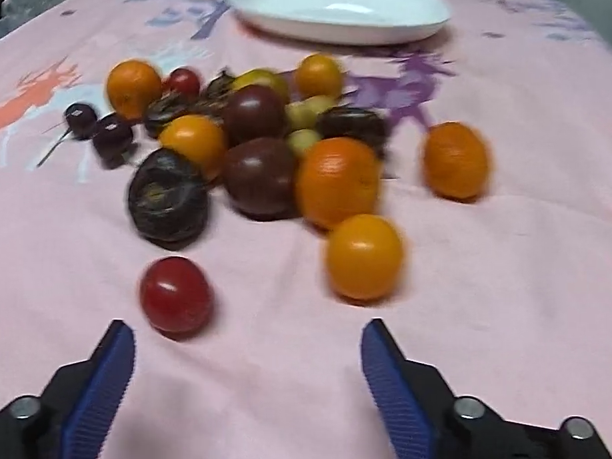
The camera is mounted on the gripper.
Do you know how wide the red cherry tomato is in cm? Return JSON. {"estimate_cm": 2.9}
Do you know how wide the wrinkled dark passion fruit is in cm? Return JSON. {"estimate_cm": 4.4}
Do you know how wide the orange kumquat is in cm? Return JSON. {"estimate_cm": 3.3}
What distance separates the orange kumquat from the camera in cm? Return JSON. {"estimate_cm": 15.6}
